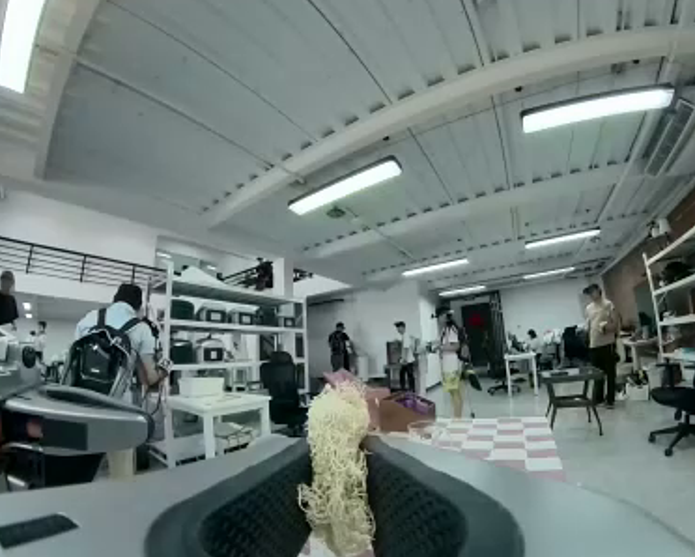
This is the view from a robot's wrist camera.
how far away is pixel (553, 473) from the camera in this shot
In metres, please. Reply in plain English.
0.45 m or so.
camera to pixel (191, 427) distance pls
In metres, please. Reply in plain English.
Approximately 2.89 m.
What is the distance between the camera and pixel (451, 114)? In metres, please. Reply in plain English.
The camera is 2.18 m from pixel (451, 114).
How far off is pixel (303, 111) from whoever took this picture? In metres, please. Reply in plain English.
Its depth is about 2.10 m.
